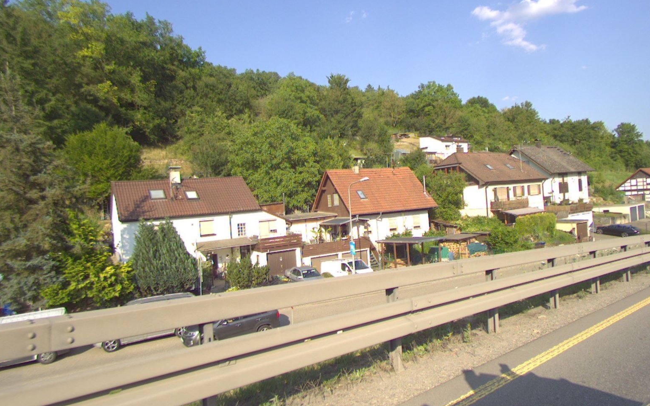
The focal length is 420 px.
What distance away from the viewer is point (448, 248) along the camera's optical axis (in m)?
36.3

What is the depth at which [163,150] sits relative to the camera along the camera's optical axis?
201ft

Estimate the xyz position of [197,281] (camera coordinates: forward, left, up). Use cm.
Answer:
(2647, 814, -482)

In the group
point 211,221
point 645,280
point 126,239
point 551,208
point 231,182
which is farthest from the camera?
point 551,208

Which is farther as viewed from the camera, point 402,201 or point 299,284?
point 402,201

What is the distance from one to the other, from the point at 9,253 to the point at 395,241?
1027 inches

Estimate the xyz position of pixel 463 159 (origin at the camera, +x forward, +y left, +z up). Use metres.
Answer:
(50.37, -16.44, 4.97)

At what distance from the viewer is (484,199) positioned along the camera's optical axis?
47.4 m

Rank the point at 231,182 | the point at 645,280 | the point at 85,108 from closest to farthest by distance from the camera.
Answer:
the point at 645,280 → the point at 231,182 → the point at 85,108

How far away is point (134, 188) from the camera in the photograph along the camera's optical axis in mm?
32541

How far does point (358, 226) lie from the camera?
3920 cm

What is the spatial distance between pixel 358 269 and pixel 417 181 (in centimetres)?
1821

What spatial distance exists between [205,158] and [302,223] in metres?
13.5

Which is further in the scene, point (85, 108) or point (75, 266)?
point (85, 108)

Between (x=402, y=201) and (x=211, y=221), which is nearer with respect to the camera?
(x=211, y=221)

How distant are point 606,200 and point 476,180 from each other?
40.0 meters

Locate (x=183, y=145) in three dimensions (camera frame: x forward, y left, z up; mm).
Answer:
(61935, 21085, 8286)

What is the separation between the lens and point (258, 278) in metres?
27.0

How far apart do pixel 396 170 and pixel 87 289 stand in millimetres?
33063

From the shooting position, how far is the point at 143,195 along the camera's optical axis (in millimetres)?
32192

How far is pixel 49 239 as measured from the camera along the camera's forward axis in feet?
60.2

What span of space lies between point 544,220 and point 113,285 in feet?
140

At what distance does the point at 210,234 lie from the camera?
33.1m
